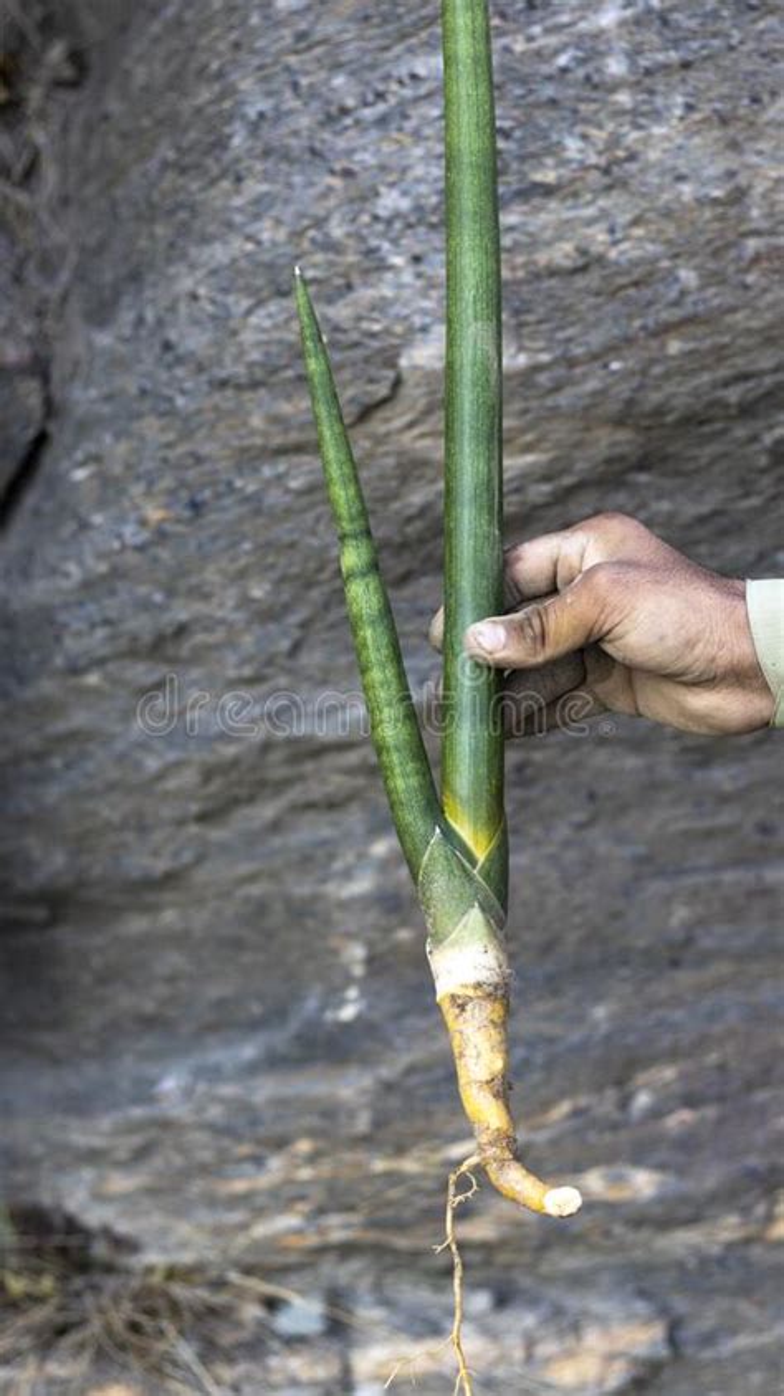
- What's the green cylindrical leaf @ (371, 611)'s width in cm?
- 1.3 centimeters.
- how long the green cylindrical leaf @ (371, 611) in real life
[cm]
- 20.0 centimeters.
